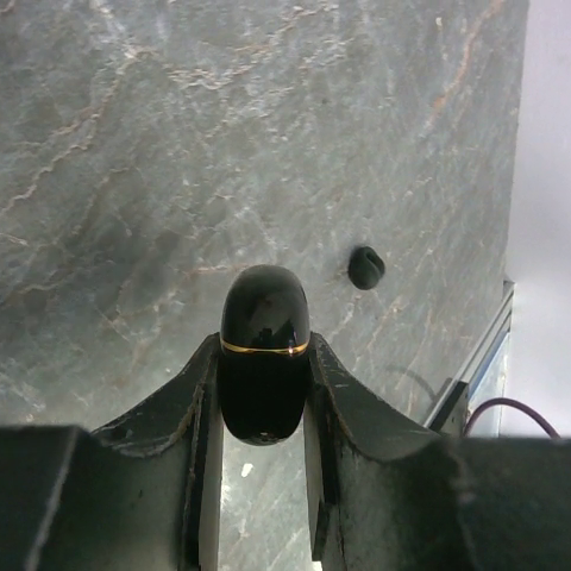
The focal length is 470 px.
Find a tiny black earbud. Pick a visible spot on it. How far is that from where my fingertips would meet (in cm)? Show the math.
Where the fingertips would meet: pixel (266, 345), depth ≈ 14.9 cm
Tiny black earbud: pixel (366, 267), depth ≈ 25.4 cm
Forward = object depth − fingertip depth = 25.4 − 14.9 = 10.5 cm
Right of the fingertips ≈ 5.3 cm
Down from the fingertips ≈ -3.0 cm
Straight-line distance = √(forward² + right² + down²) = √(10.5² + 5.3² + (-3.0)²) = 12.1 cm
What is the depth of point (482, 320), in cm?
52.8
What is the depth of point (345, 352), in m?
0.274
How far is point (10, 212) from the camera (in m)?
0.115
